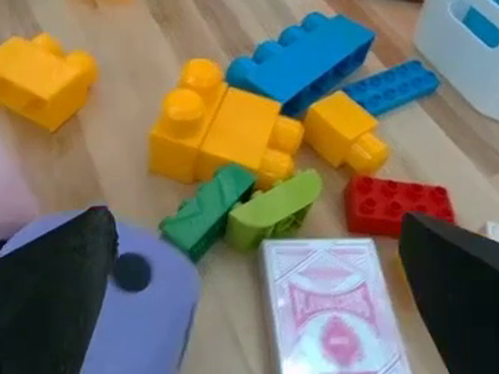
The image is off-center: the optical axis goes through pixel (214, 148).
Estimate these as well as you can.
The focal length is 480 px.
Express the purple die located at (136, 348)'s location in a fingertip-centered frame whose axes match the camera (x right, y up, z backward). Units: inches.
-1.5, -2.0, -2.3

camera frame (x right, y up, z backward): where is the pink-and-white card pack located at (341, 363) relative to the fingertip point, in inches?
2.0, -3.4, -4.8

